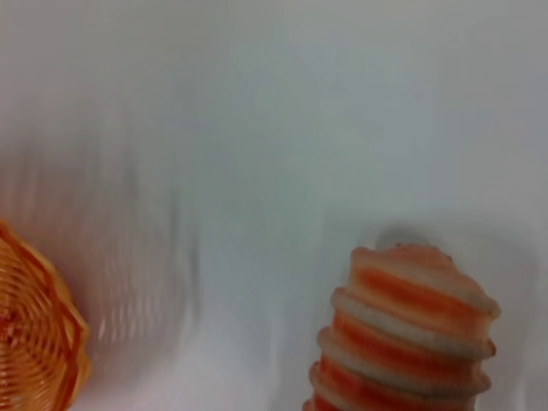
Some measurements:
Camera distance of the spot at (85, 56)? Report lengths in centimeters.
26cm or so.
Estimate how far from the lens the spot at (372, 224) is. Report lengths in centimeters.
The spot at (372, 224) sits about 22cm away.
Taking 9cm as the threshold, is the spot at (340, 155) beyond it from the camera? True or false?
true
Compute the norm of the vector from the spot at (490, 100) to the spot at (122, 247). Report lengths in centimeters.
Approximately 17cm.
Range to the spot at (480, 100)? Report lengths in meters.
0.20m, roughly.
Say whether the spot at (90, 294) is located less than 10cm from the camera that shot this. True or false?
false
